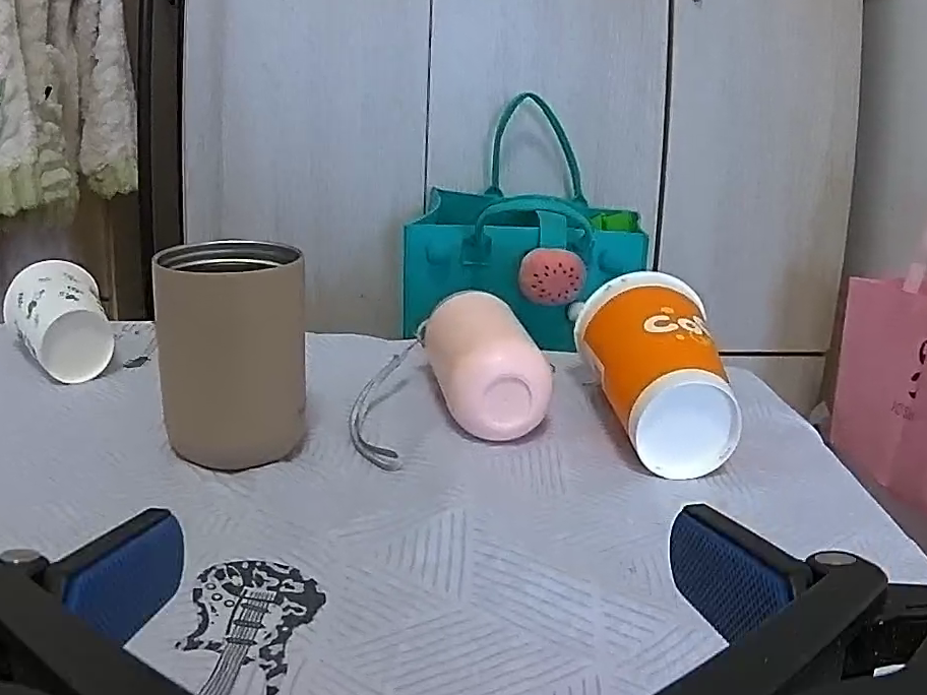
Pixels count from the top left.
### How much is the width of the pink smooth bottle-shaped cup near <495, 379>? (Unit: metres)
0.057 metres

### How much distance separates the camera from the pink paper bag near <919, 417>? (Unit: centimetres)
79.4 centimetres

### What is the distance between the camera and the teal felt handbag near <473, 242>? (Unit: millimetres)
882 millimetres

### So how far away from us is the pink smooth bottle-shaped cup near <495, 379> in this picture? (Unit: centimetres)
39.8 centimetres

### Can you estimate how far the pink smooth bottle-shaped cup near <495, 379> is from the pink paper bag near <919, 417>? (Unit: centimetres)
70.8 centimetres

